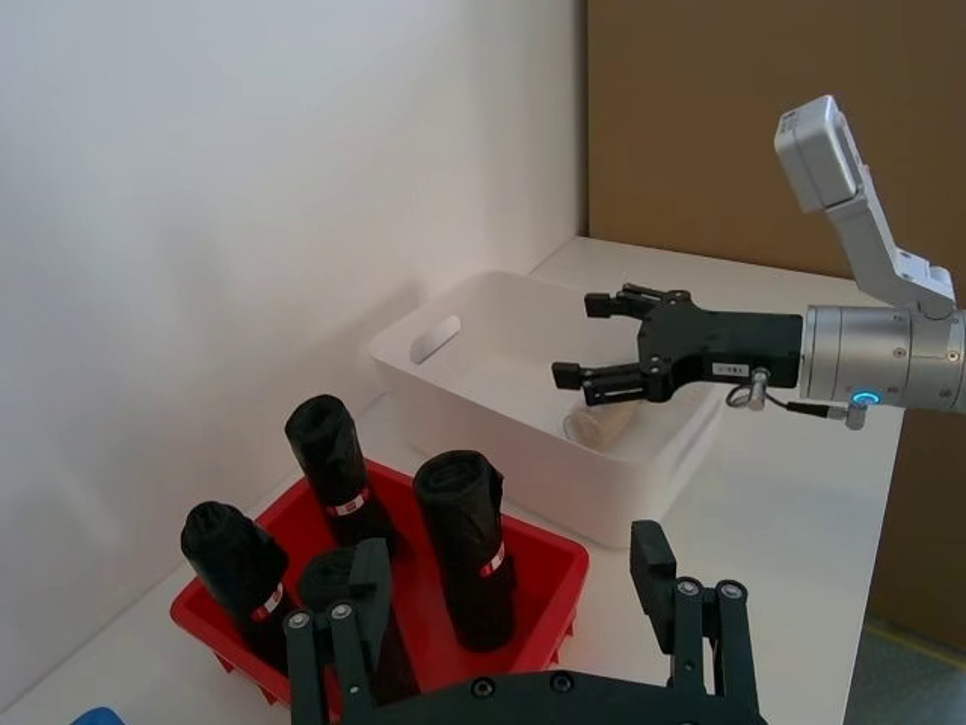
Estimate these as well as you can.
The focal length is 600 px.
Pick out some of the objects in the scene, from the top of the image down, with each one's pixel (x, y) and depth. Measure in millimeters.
1. white plastic bin: [470, 369], 694 mm
2. red plastic basket: [551, 568], 424 mm

